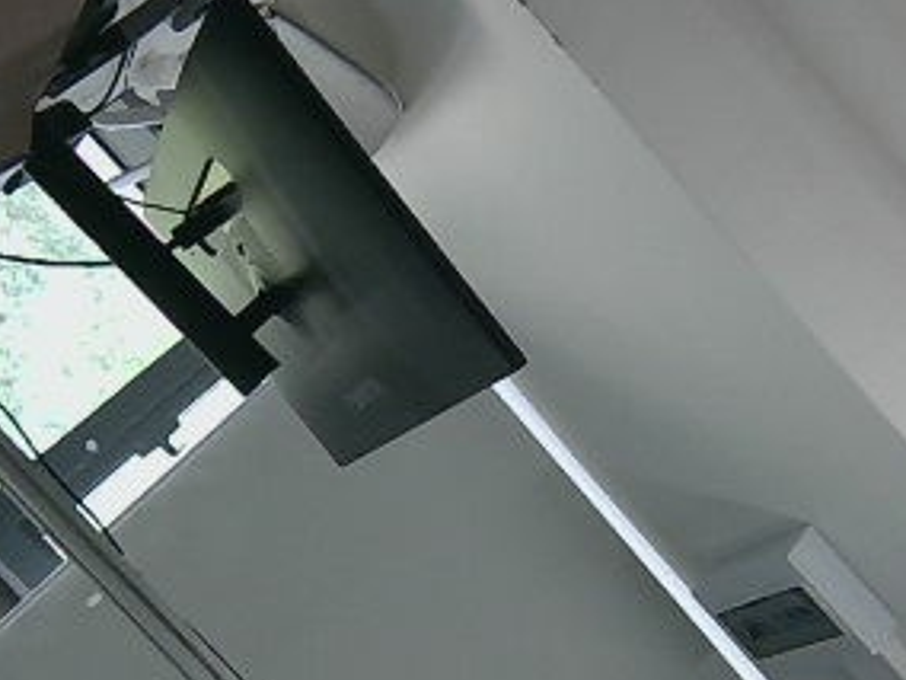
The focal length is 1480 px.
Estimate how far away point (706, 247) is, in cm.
236.8
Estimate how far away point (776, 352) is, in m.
2.410
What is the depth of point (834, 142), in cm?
244.7
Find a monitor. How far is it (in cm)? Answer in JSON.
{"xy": [275, 244], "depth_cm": 114.2}
